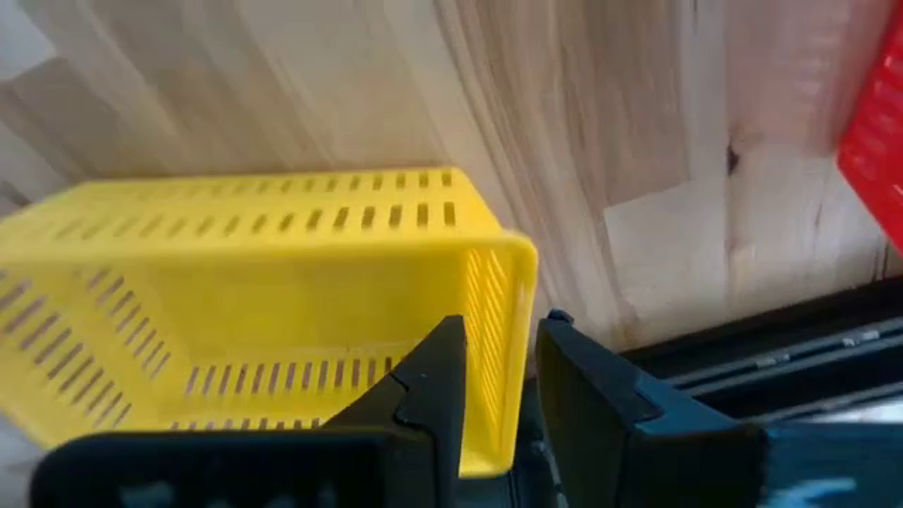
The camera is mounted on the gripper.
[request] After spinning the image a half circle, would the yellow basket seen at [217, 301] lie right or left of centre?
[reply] right
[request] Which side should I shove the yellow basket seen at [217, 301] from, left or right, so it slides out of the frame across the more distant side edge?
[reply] left
